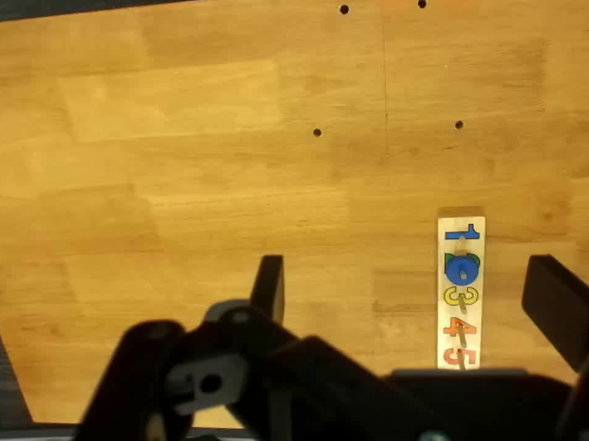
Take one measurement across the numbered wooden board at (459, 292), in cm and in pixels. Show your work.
Actual span ≈ 5.4 cm
Edges: (438, 292), (482, 292)
Span in the image = 482 − 438 = 44 px
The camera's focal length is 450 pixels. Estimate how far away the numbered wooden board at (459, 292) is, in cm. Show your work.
Depth = focal length × actual span / span in the image = 450 × 5.4 / 44 = 55.2 cm
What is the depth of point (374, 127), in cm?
51.4
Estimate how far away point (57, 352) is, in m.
0.704
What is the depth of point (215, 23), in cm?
50.1
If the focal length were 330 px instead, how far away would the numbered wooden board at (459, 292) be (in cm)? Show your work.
Depth = focal length × actual span / span in the image = 330 × 5.4 / 44 = 40.5 cm
